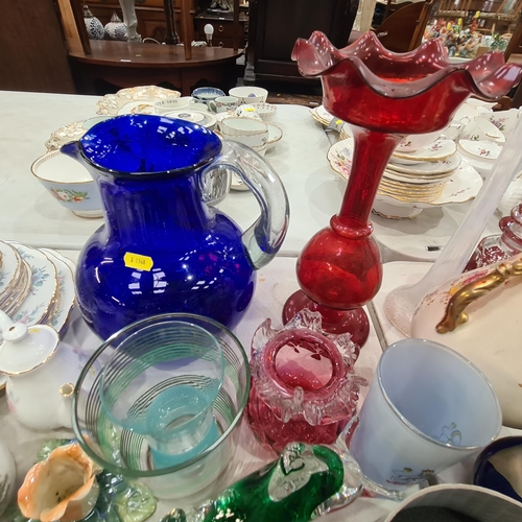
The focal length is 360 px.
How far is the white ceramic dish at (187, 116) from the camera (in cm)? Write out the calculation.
Edge pixels: (164, 112), (216, 127)
Real size ~ 10.3 cm
Size in pixels = sqrt((216 - 164)**2 + (127 - 112)**2) = 54 px
Depth = focal length * real size / size in pixels = 360 * 10.3 / 54 = 68.7 cm
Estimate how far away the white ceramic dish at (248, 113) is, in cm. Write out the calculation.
Edge pixels: (234, 113), (260, 117)
Real size ~ 5.8 cm
Size in pixels = sqrt((260 - 234)**2 + (117 - 113)**2) = 26 px
Depth = focal length * real size / size in pixels = 360 * 5.8 / 26 = 80.3 cm
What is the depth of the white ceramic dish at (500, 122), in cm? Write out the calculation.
Edge pixels: (480, 115), (520, 115)
Real size ~ 9.2 cm
Size in pixels = 520 - 480 = 40 px
Depth = focal length * real size / size in pixels = 360 * 9.2 / 40 = 82.8 cm
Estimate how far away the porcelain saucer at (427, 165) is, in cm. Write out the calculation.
Edge pixels: (386, 167), (459, 163)
Real size ~ 10.6 cm
Size in pixels = sqrt((459 - 386)**2 + (167 - 163)**2) = 73 px
Depth = focal length * real size / size in pixels = 360 * 10.6 / 73 = 52.3 cm
